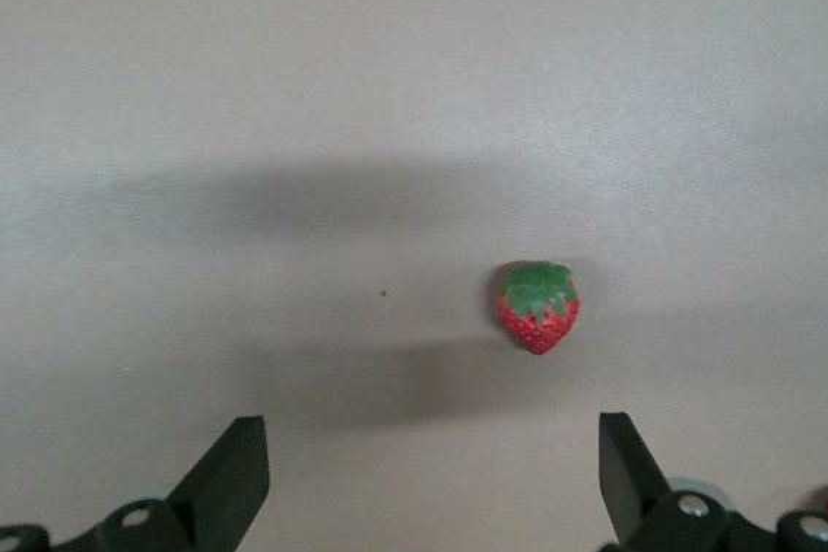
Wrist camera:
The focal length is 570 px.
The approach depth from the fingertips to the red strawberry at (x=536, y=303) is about 5.4 cm.
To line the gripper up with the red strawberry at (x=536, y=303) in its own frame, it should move 3.6 cm right and 2.1 cm up.
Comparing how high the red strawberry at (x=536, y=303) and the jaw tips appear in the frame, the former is higher.
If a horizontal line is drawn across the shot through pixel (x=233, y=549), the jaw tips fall above it.
